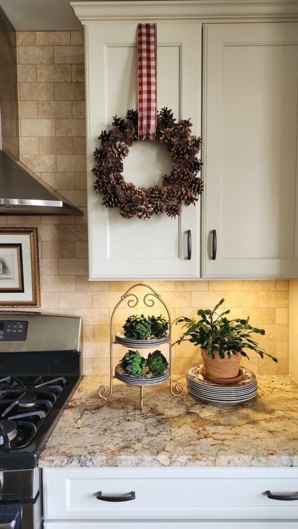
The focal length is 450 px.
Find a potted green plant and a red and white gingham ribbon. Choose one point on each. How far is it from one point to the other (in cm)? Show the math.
Potted green plant: at (220, 341), depth ≈ 159.3 cm
Red and white gingham ribbon: at (147, 81), depth ≈ 150.5 cm
Offset in the image plane ≈ 91.6 cm
Depth offset = 159.3 - 150.5 = 8.8 cm
Straight-line distance = √(offset in the image plane² + depth offset²) = √(91.6² + 8.8²) = 92.0 cm
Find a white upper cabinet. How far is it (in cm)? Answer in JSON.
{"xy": [143, 157], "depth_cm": 155.2}
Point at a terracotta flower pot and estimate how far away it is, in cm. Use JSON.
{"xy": [221, 365], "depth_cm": 159.5}
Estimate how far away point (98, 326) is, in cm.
189.2
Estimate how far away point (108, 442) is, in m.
1.353
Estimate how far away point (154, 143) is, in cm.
154.9
